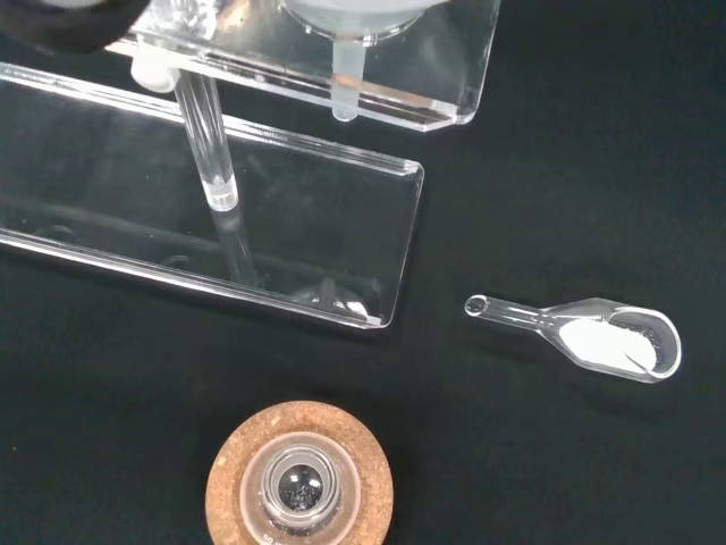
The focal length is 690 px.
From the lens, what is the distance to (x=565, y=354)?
34.6 centimetres

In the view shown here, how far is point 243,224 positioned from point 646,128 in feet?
0.767

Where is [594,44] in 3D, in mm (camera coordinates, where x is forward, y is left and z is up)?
(416, -136, 136)

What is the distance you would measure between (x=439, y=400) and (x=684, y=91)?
0.779ft

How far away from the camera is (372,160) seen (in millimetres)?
377

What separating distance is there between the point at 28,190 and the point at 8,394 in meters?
0.104

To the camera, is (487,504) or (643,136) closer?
(487,504)

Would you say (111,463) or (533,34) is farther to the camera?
(533,34)

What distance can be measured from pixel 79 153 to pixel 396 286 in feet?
0.586

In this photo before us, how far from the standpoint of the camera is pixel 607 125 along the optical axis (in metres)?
0.398

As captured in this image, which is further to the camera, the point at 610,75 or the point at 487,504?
the point at 610,75

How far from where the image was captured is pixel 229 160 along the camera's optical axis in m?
0.325

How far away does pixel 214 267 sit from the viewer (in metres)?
0.349

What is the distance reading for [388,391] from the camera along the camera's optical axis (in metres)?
0.336

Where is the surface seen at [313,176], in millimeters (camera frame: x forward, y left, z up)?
(370, 28, 52)

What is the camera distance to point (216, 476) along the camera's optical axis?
293 millimetres

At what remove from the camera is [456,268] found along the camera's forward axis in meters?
0.360

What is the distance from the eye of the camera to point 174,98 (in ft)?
1.248

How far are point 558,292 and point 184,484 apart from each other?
0.675 ft

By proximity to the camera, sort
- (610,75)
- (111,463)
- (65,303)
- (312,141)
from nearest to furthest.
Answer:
(111,463) < (65,303) < (312,141) < (610,75)

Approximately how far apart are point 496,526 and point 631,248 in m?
0.162

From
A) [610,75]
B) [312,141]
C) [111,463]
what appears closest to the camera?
[111,463]

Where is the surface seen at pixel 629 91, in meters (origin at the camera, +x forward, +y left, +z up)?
(0.407, -0.153, 0.106)
